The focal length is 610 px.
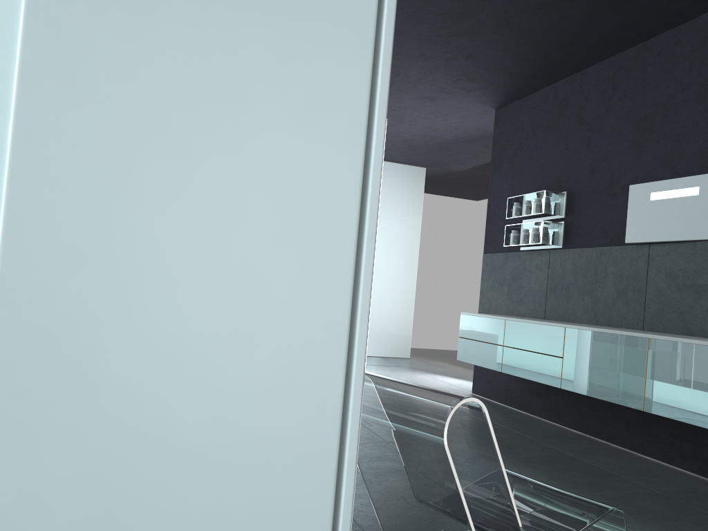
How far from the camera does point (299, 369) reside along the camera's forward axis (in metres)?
0.70

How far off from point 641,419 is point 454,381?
3.97 metres

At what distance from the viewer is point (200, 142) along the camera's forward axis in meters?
0.67

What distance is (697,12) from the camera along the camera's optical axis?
5.14 metres

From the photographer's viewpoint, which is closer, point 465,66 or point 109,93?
point 109,93

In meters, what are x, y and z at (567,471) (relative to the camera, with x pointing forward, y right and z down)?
(4.62, 1.61, 1.45)

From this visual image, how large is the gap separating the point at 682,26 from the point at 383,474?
4981 mm

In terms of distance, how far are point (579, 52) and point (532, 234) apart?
191 centimetres

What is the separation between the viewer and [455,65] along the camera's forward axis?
6.75 m

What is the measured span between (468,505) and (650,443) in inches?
137

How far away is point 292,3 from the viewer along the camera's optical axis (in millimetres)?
697

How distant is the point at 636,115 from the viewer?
5.78 meters

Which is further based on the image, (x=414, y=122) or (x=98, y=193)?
(x=414, y=122)

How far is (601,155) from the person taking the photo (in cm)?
618

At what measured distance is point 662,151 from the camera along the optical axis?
17.8 ft

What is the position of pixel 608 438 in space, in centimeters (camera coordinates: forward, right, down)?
(575, 238, 150)

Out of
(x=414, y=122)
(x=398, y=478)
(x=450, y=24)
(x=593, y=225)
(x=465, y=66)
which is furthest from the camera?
(x=414, y=122)

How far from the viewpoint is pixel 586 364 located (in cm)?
504

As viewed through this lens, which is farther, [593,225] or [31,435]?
[593,225]

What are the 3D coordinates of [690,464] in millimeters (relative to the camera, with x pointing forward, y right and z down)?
(4886, 2681, 1478)

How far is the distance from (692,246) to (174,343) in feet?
17.4

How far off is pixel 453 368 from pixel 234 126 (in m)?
10.7

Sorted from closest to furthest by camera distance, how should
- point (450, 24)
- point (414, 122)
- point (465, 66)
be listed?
point (450, 24)
point (465, 66)
point (414, 122)
